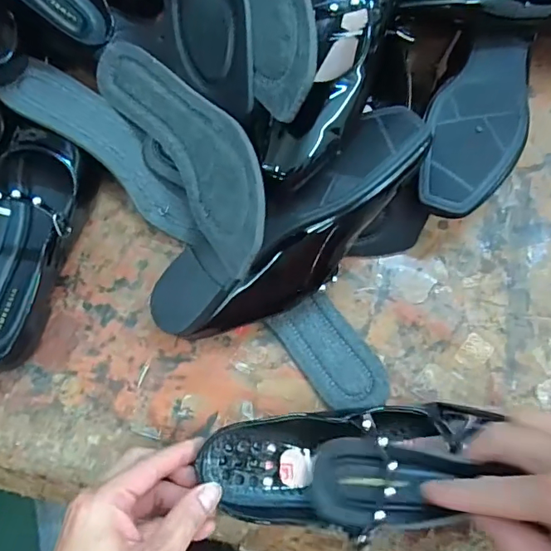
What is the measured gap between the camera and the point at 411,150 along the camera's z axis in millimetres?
344

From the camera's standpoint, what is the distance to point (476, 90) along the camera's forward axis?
39.9 cm

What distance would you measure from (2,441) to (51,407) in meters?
0.04

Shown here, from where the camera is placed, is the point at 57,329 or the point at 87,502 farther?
the point at 57,329

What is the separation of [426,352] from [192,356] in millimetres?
187

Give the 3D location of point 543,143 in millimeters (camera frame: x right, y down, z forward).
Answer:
(240, -119, 444)

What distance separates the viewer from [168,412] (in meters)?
0.39

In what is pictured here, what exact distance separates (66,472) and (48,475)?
0.057 ft

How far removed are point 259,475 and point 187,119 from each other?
0.903 ft

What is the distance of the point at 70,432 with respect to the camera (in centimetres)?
38.3

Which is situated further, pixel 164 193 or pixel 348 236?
pixel 164 193

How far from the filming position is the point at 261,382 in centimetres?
39.0

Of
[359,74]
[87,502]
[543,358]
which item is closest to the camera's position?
[87,502]

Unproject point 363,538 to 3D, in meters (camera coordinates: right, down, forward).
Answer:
(0.054, 0.161, 0.303)

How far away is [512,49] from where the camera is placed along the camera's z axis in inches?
16.87

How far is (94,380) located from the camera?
393 millimetres

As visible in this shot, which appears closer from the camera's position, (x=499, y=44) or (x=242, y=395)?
(x=242, y=395)

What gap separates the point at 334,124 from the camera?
33.9 centimetres

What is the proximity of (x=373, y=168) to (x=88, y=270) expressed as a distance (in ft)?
0.81

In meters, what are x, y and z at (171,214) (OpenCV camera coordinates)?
(-0.088, -0.051, 0.417)

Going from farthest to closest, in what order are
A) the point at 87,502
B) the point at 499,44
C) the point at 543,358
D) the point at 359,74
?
the point at 499,44
the point at 543,358
the point at 359,74
the point at 87,502

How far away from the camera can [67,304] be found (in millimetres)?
410

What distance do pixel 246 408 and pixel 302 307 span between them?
0.09 m
